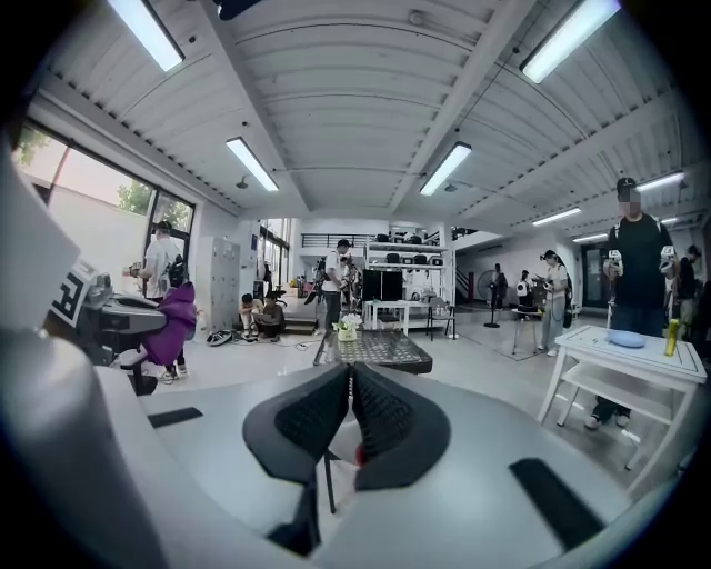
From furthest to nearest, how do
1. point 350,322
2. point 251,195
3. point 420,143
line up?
point 251,195 > point 420,143 > point 350,322

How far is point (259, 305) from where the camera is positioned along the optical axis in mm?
2964

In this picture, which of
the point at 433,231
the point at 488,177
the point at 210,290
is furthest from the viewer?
the point at 433,231

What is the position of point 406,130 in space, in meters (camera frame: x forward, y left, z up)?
(1.592, -0.608, 1.849)

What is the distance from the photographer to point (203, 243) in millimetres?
2516

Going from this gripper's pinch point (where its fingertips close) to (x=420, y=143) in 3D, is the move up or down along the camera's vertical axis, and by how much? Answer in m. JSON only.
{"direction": "up", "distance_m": 1.894}

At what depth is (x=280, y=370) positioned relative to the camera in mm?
1800

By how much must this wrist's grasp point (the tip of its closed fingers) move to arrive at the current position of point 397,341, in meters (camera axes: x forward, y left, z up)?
(1.007, -0.292, -0.362)

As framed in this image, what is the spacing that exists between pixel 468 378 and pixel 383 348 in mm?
1460

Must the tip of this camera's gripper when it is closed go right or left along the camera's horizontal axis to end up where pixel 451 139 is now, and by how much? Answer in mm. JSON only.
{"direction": "right", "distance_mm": 1231}

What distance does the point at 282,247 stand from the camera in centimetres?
435.2

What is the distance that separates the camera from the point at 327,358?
0.828 metres

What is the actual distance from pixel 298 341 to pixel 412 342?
2.307 metres

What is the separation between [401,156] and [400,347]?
253.2 cm

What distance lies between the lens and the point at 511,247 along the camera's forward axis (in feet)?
11.937

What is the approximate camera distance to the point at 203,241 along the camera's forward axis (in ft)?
8.261

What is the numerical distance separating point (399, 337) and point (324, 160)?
103.54 inches

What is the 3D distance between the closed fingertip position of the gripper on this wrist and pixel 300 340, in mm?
3089

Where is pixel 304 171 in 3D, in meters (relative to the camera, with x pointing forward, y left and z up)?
(2.490, 0.869, 1.875)

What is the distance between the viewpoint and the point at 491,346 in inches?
93.50

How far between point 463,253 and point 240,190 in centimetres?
608.2

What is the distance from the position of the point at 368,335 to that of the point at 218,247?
3.296m

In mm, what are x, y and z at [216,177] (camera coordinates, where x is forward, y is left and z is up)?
(2226, 2548, 1909)

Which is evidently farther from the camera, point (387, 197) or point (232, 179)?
point (387, 197)

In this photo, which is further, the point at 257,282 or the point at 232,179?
the point at 257,282

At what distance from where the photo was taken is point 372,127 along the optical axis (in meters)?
1.588

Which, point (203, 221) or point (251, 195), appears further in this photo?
point (251, 195)
